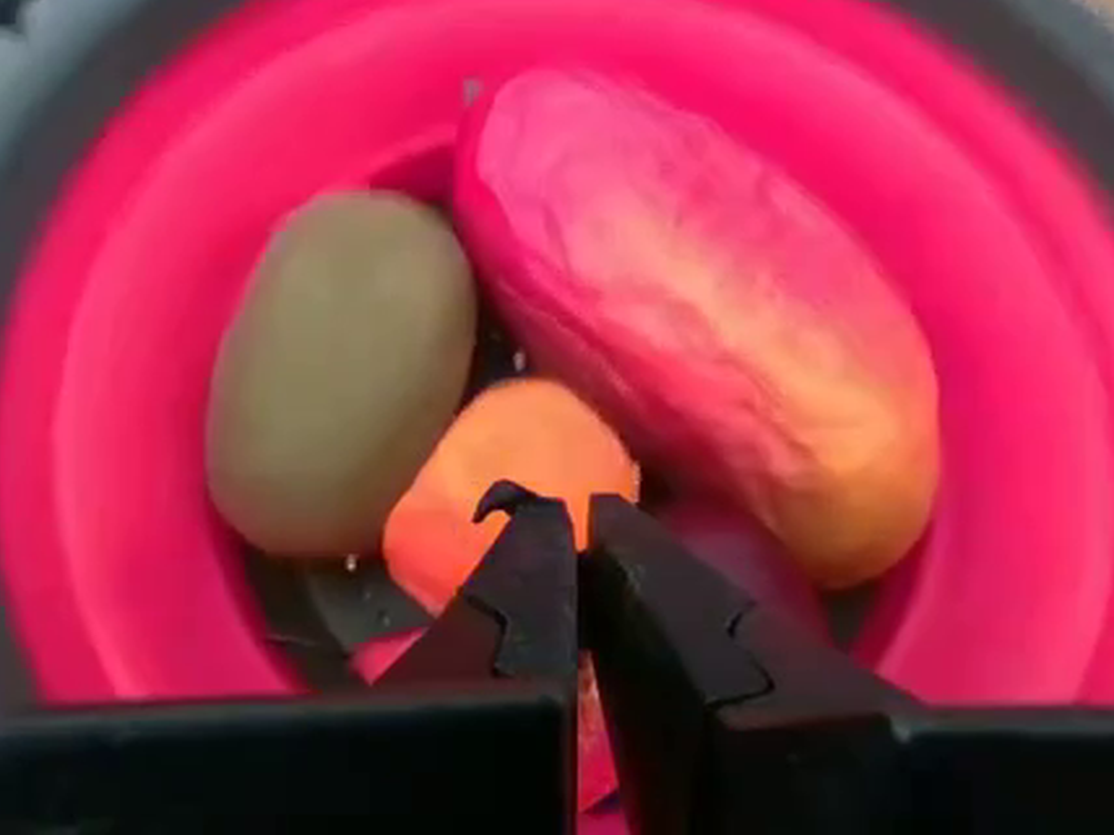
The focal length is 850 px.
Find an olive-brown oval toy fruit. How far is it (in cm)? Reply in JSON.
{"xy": [352, 331], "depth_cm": 14.6}
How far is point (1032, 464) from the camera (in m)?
0.144
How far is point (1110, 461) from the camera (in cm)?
13.3
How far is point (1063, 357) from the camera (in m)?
0.144
